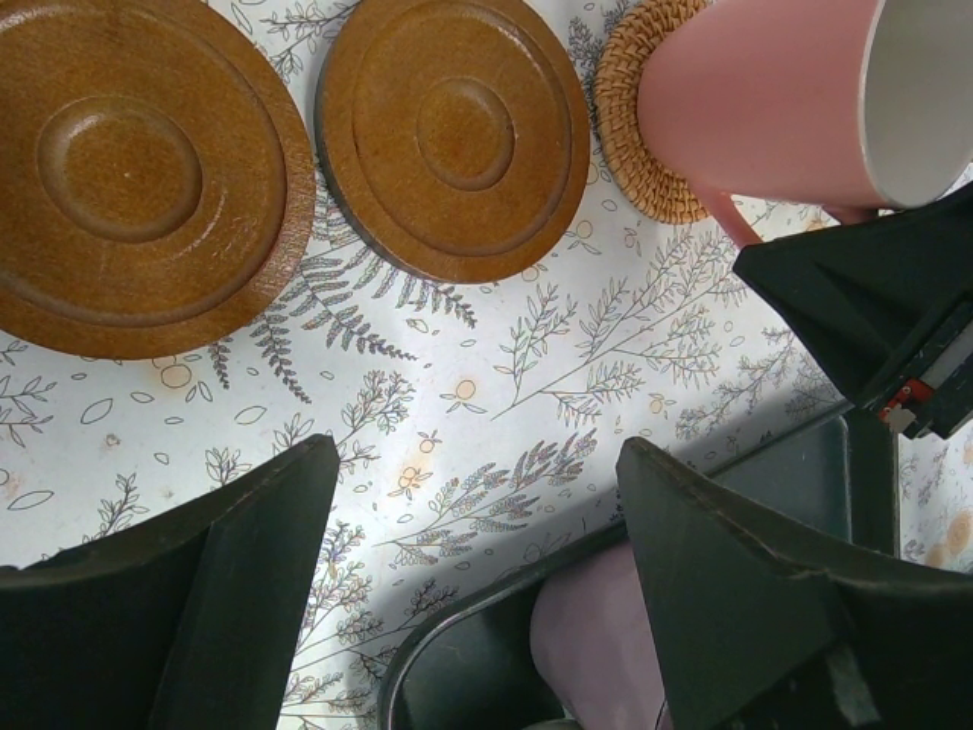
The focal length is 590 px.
Which of the two, the pink cup at (832, 105) or the woven coaster at (657, 190), is closer to the fingers of the gripper? Answer: That would be the pink cup.
Robot, how far are your fingertips from the bare brown coaster at (453, 133)? Answer: About 12.9 cm straight-line.
What is the Euclidean distance from the gripper fingertips to the mauve cup at (593, 647)? Answer: Roughly 12.8 cm.
